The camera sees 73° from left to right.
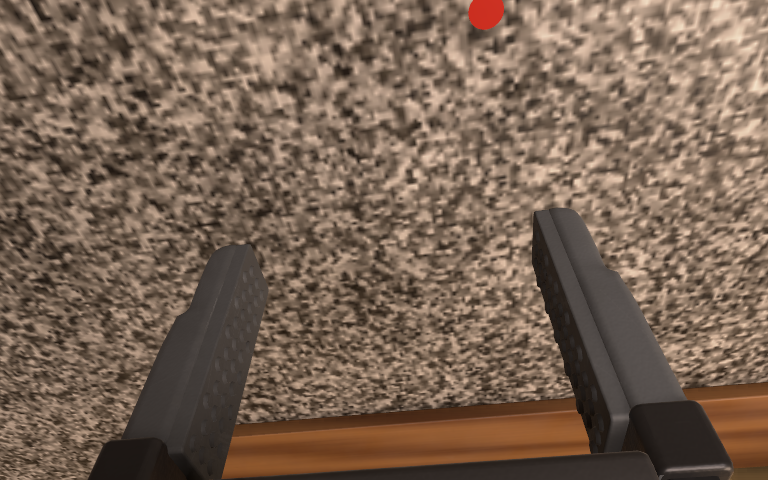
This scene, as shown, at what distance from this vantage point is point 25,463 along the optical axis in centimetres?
55.7

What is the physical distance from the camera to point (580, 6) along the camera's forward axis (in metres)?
0.26

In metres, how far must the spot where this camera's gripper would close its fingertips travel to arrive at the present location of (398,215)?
0.21

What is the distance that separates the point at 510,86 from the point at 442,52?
4.3 centimetres

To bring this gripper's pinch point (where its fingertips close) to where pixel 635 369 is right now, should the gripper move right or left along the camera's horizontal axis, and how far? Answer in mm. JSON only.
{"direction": "right", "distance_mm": 39}

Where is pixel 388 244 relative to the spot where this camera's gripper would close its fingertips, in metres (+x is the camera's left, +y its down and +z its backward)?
(-0.001, 0.000, -0.230)

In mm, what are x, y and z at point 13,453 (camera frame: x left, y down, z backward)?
(391, 225, -544)

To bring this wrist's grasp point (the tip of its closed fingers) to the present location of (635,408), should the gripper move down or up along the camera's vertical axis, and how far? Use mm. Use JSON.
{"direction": "down", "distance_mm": 22}

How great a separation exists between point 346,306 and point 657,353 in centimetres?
32.4

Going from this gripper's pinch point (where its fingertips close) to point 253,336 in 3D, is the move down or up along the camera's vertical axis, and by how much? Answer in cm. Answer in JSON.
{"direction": "down", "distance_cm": 2.0}

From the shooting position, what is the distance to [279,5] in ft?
0.86

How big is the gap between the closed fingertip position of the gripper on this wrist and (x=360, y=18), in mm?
179

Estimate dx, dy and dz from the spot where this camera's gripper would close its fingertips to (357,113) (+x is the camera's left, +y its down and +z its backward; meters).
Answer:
(0.018, -0.076, -0.168)

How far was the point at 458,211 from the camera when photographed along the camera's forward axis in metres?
0.34

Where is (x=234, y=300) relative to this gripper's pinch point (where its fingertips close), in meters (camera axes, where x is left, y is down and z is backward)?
(0.035, 0.010, 0.016)

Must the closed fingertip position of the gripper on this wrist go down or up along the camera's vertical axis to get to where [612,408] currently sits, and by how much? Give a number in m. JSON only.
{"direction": "down", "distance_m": 0.023}

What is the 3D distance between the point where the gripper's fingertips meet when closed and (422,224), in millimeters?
220

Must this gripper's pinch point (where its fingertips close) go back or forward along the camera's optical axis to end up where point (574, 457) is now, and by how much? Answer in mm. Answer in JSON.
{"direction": "back", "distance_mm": 65}

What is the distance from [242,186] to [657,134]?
25.5cm

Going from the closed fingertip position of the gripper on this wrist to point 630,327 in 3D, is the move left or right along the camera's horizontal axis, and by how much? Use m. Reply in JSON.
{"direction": "right", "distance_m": 0.041}
